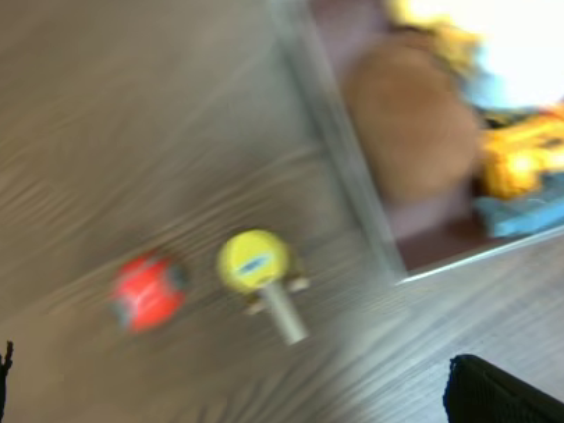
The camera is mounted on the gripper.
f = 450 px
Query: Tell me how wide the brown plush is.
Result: 6.6cm
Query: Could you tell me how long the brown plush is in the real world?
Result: 11.0cm
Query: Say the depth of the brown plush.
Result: 27.9cm
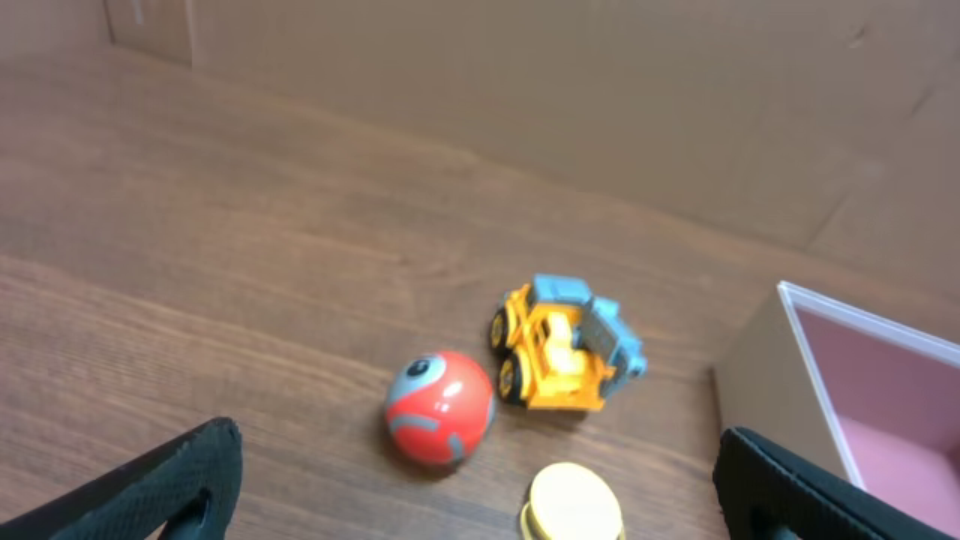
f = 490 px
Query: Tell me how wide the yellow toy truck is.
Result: 8.4cm
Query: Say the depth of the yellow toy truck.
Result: 28.8cm
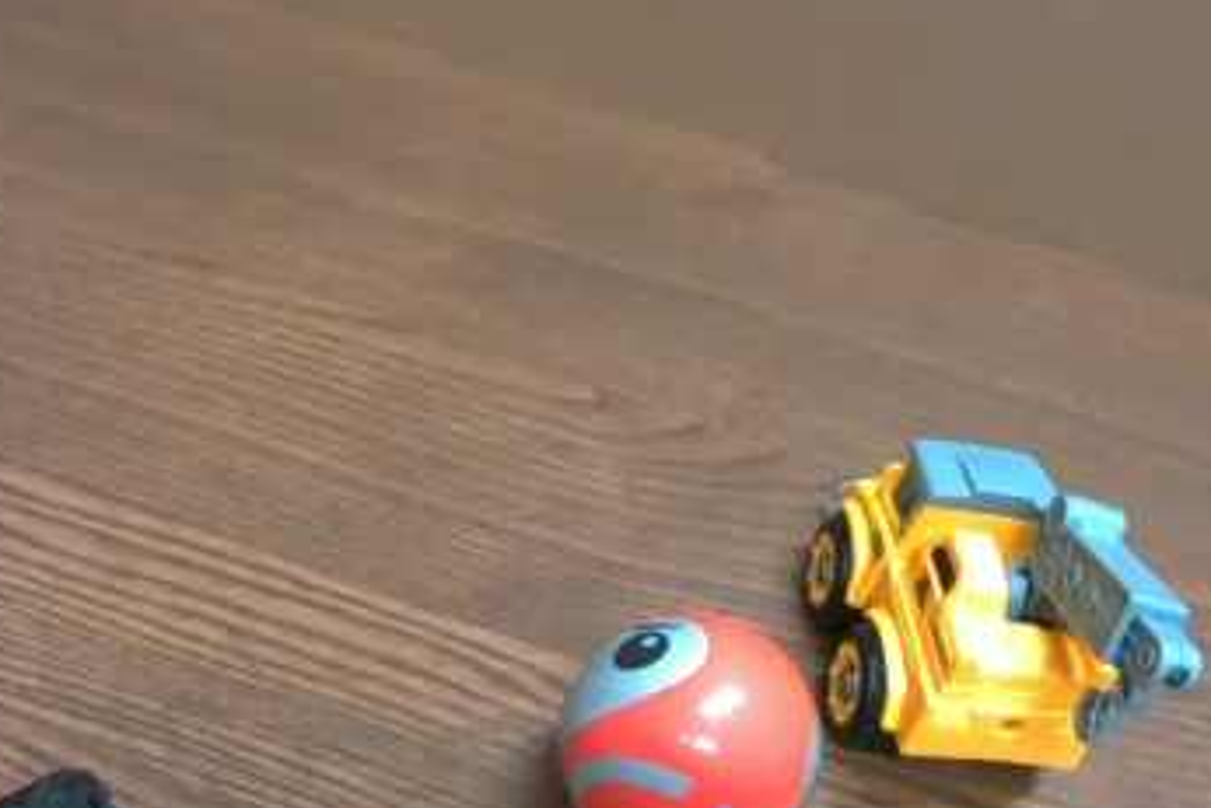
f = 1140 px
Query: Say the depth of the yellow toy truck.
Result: 27.7cm
